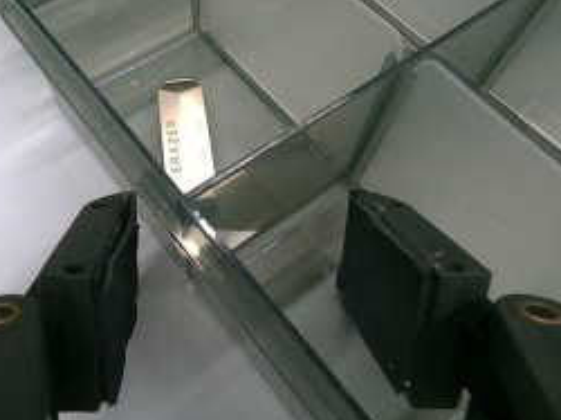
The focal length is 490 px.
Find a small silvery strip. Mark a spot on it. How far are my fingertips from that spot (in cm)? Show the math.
Where the fingertips would meet: pixel (254, 240), depth: about 11.2 cm
Small silvery strip: pixel (185, 135), depth: about 12.0 cm
Ahead = object depth - fingertip depth = 12.0 - 11.2 = 0.8 cm
Right of the fingertips: about -1.6 cm
Down from the fingertips: about -2.5 cm
Total distance = sqrt(ahead^2 + right^2 + down^2) = sqrt(0.8^2 + (-1.6)^2 + (-2.5)^2) = 3.1 cm
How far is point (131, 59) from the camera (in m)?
0.138
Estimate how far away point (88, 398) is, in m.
0.069
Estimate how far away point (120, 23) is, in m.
0.144
